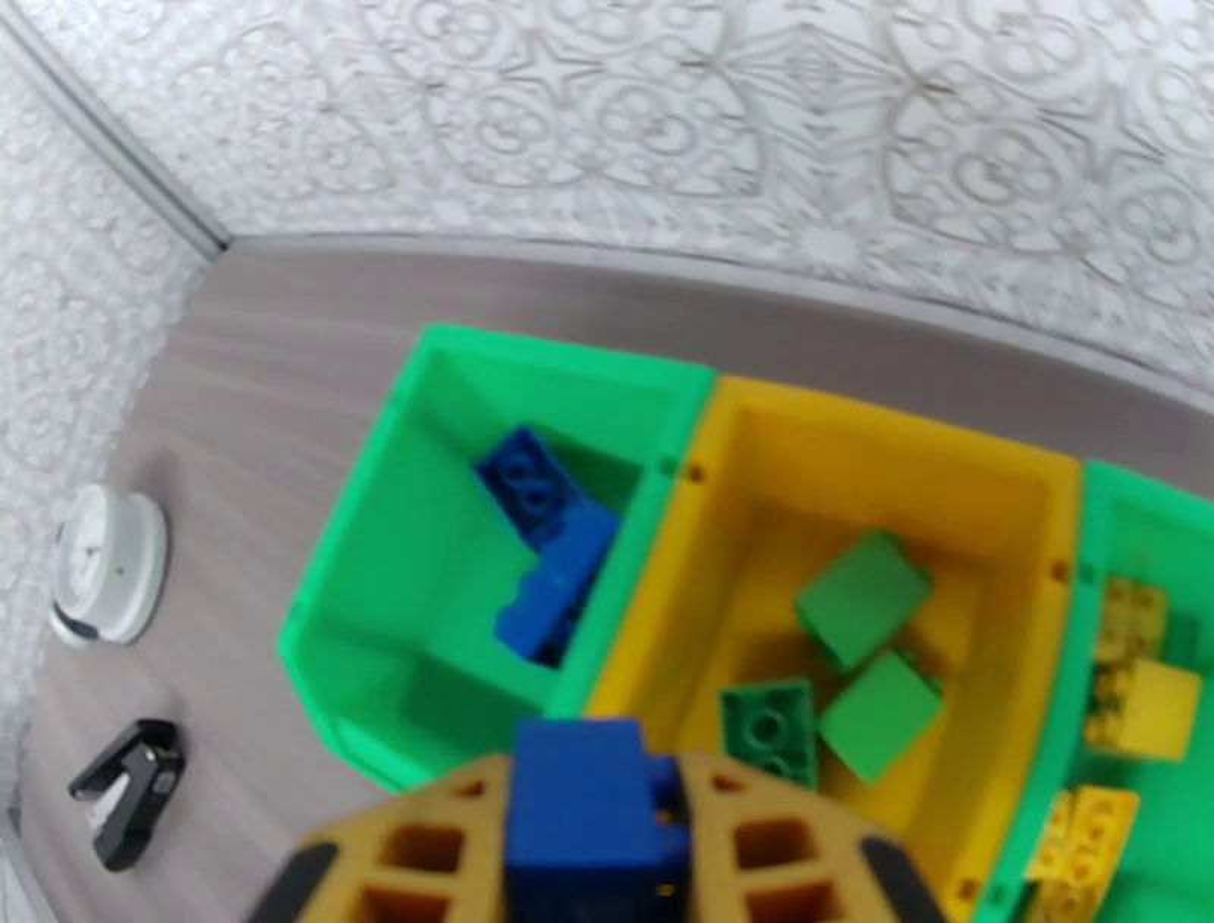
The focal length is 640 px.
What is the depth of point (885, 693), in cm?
19.0
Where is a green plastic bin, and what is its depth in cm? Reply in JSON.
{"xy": [407, 683], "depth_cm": 26.6}
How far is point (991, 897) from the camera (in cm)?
10.4
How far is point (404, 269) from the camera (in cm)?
39.0
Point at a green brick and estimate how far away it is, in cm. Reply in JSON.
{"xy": [768, 718], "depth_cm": 19.7}
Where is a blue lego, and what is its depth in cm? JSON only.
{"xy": [521, 472], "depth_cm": 27.0}
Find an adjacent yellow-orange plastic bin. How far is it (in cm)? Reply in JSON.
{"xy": [794, 469], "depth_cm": 21.1}
